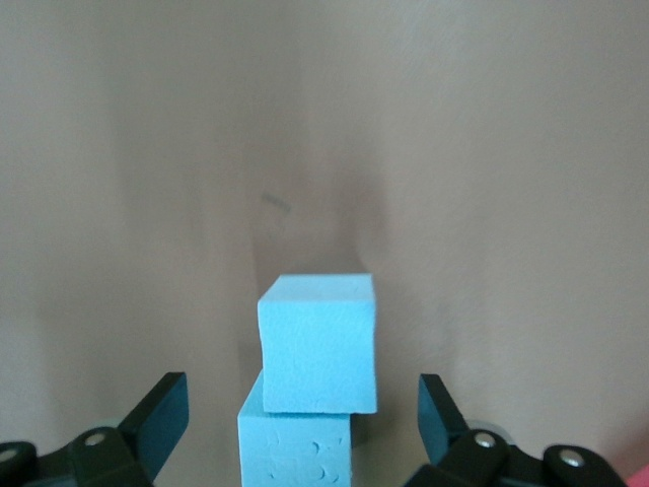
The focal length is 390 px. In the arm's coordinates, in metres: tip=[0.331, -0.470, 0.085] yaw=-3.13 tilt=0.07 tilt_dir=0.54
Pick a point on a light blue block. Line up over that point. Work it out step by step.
Light blue block: at (316, 319)
Going straight down, the gripper lands at: (311, 362)
Offset right in the picture ≈ 0.003 m
Offset up in the picture ≈ 0.023 m
Picture right, in the arm's axes = (cos(yaw), sin(yaw)) = (cos(-3.13), sin(-3.13)) = (-1.000, -0.012)
Picture up, in the arm's axes = (-sin(yaw), cos(yaw)) = (0.012, -1.000)
Move = offset right × picture right + offset up × picture up = 0.003 × (-1.000, -0.012) + 0.023 × (0.012, -1.000) = (-0.003, -0.023) m
New position = tip + move = (0.331, -0.470) + (-0.003, -0.023) = (0.328, -0.493) m
Distance to move = √((-0.003)² + (-0.023)²) = 0.023 m
Lined up already (within 0.02 m)? 0.023 ≥ 0.02, so no
